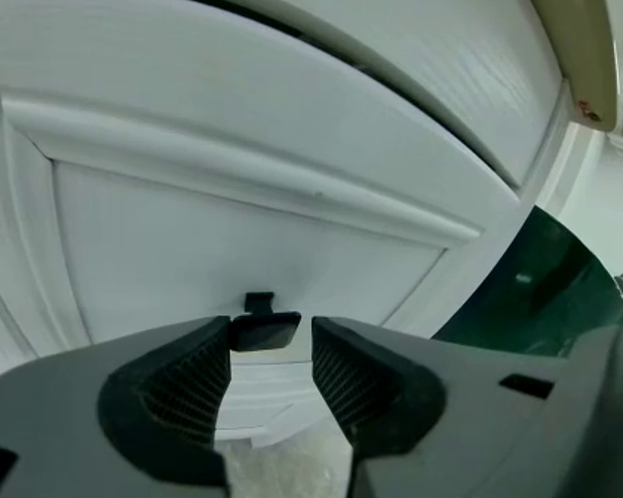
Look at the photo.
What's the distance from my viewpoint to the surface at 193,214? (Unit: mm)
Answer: Approx. 76 mm
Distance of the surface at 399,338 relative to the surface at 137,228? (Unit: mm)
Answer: Approx. 107 mm
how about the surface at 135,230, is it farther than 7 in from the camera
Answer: No
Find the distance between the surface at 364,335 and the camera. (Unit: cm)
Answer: Approx. 8.3 cm
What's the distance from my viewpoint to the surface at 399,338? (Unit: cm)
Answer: Approx. 7.9 cm
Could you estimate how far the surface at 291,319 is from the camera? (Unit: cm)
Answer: Approx. 10.3 cm
